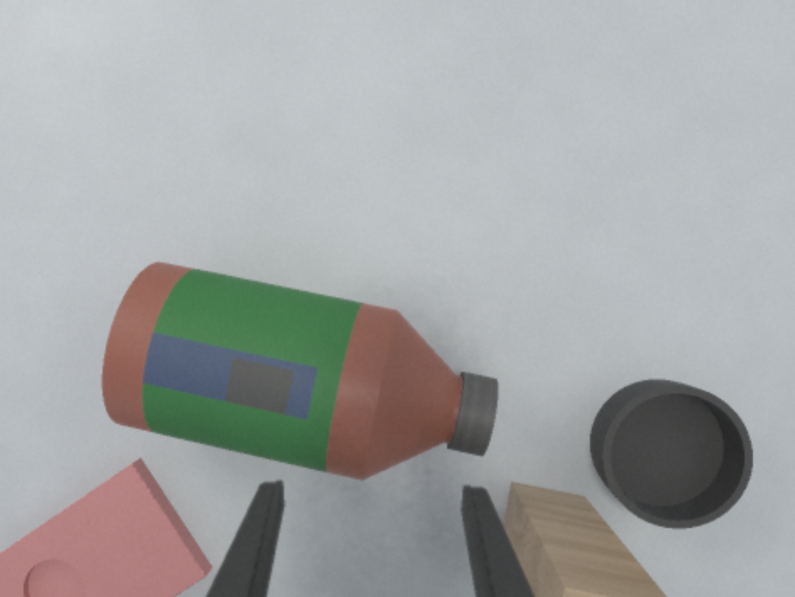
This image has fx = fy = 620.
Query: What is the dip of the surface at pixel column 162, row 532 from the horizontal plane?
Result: 1 deg
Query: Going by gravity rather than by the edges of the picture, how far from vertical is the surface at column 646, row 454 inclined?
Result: 90 deg
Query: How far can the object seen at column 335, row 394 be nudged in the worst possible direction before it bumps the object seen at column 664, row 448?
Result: 0.048 meters
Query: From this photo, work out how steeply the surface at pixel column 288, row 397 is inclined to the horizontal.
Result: 3 deg
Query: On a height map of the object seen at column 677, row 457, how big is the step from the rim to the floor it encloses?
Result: 0.016 meters
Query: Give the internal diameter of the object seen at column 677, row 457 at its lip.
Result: 0.050 meters
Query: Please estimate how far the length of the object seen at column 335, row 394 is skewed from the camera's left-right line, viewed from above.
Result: 11 deg
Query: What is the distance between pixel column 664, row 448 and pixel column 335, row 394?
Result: 0.148 meters
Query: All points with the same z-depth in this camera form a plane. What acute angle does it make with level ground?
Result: 2 deg
